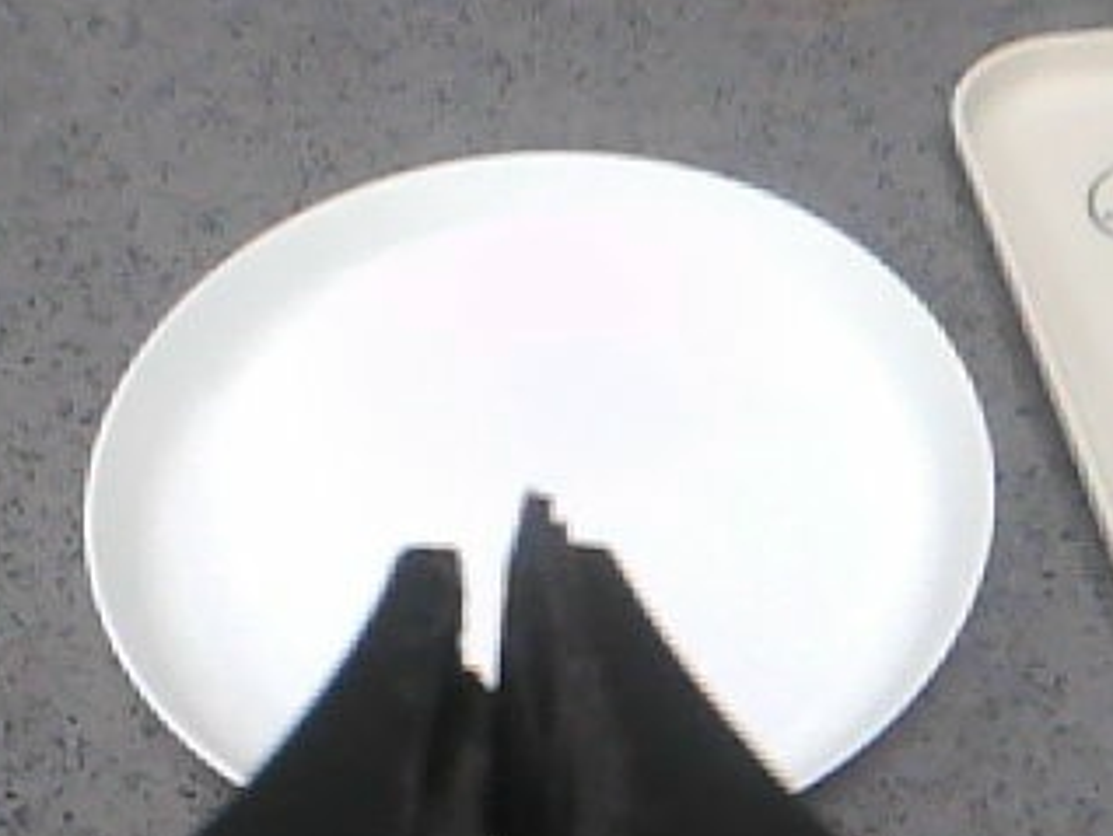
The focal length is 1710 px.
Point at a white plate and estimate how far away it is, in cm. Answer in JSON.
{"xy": [638, 341], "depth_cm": 40.1}
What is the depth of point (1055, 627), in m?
0.337
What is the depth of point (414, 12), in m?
0.502
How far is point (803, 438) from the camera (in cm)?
37.5
